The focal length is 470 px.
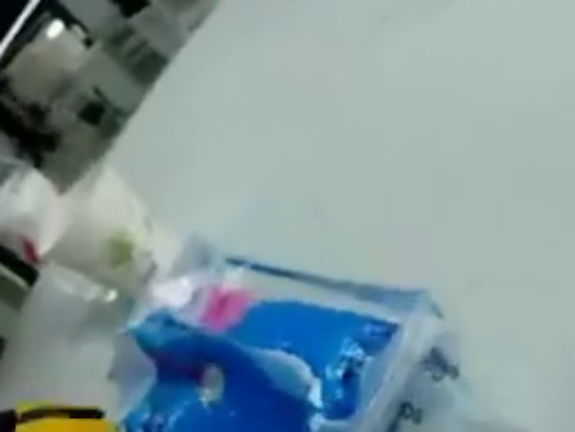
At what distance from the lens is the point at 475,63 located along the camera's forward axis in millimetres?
258

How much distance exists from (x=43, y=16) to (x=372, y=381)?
478.1 cm

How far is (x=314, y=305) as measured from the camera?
18.5cm

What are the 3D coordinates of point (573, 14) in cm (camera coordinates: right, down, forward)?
(17.0, -12.9, 23.2)

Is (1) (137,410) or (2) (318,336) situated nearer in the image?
(2) (318,336)

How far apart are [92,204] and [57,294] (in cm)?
23.0

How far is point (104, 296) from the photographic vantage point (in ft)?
1.139

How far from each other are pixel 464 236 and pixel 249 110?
0.272 m

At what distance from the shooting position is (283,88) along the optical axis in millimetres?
400

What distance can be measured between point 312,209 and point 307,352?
111 mm

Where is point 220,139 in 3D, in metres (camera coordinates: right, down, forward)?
(-0.059, -0.067, 0.410)

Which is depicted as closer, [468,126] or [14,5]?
[468,126]

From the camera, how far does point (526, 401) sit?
12.6 centimetres

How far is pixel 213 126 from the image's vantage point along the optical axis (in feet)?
1.452

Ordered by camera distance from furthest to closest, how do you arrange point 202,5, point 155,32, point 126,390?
point 155,32 > point 202,5 > point 126,390

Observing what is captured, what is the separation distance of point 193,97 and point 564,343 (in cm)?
51.2

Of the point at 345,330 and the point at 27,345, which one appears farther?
the point at 27,345

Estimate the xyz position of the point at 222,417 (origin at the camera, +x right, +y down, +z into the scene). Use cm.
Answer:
(-2.6, 7.9, 17.3)

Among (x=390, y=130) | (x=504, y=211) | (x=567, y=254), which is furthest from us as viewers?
(x=390, y=130)

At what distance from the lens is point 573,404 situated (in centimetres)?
11.6

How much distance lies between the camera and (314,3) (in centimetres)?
52.7

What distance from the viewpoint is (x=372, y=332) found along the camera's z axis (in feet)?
0.505

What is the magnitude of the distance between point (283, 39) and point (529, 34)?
305 mm
